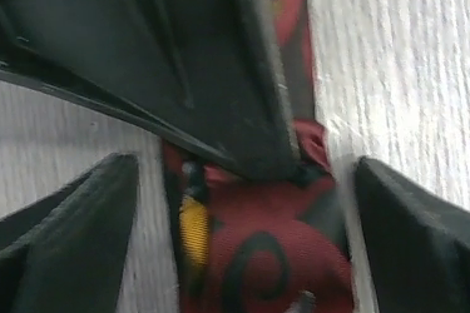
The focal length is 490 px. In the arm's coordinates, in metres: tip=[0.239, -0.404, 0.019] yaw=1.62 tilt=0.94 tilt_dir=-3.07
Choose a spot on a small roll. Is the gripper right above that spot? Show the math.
Small roll: at (257, 244)
Spot straight below the gripper: (247, 169)
Offset right in the picture ~ 0.003 m
Offset up in the picture ~ -0.017 m
Picture right, in the arm's axes = (cos(yaw), sin(yaw)) = (cos(1.62), sin(1.62)) = (-0.049, 0.999)
Picture up, in the arm's axes = (-sin(yaw), cos(yaw)) = (-0.999, -0.049)
Move = offset right * picture right + offset up * picture up = 0.003 * (-0.049, 0.999) + (-0.017) * (-0.999, -0.049) = (0.017, 0.004) m
Target = tip + move = (0.239, -0.404) + (0.017, 0.004) = (0.256, -0.400) m
Length of the move = sqrt(0.017**2 + 0.004**2) = 0.017 m
Lined up (within 0.02 m)? 0.017 < 0.02, so yes
